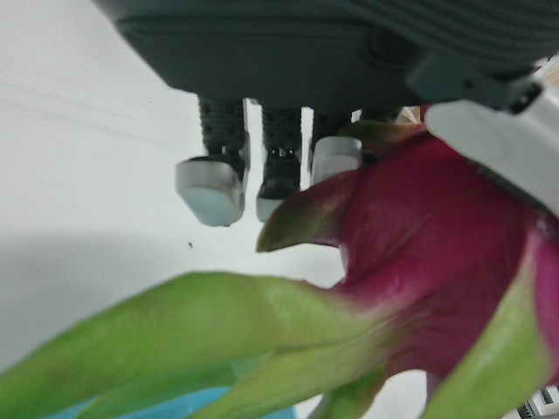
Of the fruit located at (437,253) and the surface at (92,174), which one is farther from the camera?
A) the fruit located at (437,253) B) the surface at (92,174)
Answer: B) the surface at (92,174)
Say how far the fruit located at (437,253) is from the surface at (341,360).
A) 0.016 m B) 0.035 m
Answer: B) 0.035 m
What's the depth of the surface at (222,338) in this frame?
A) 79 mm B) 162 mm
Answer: A) 79 mm
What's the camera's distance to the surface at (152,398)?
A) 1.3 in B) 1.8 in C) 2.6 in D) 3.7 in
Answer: D) 3.7 in
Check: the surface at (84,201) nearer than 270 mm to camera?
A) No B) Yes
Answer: A) No
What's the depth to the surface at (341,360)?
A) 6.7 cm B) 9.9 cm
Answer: B) 9.9 cm
